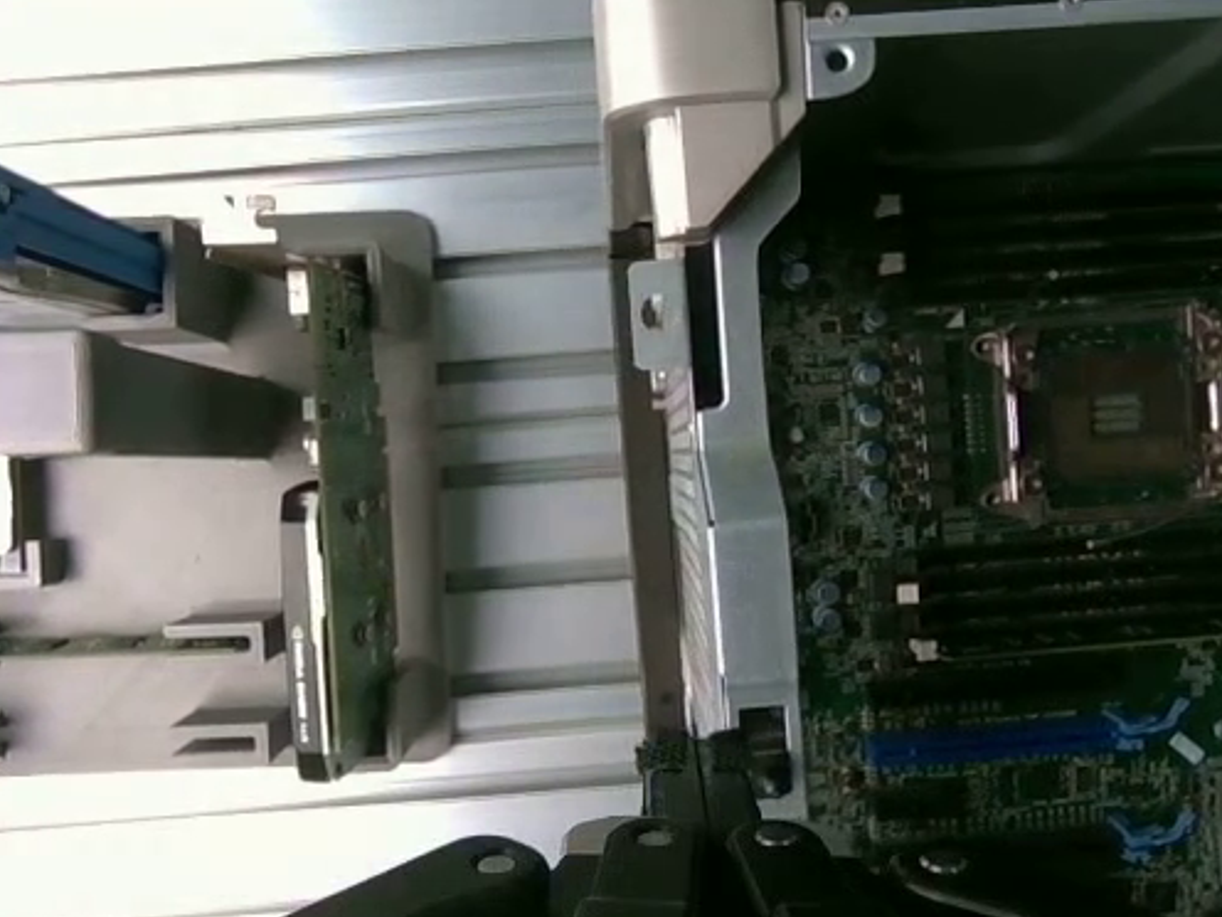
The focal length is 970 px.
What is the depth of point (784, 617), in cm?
20.4
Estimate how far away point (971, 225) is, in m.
0.349
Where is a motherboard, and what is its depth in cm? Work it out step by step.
Pixel: (1100, 417)
Endpoints: (1095, 168), (1095, 864)
Apparent size = 864 - 168 = 696 px
True size ≈ 25.6 cm
Distance from the camera = focal length × true size / apparent size = 970 × 25.6 / 696 = 35.7 cm
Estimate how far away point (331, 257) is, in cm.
31.2
